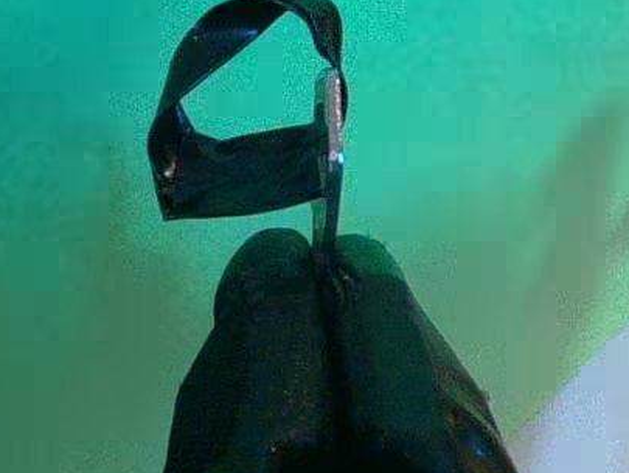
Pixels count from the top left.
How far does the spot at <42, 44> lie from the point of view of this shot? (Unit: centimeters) 11.0 cm
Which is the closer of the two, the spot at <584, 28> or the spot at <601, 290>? the spot at <584, 28>
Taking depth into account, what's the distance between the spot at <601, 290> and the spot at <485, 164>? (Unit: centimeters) 16.5 cm
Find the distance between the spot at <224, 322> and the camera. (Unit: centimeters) 7.5 cm
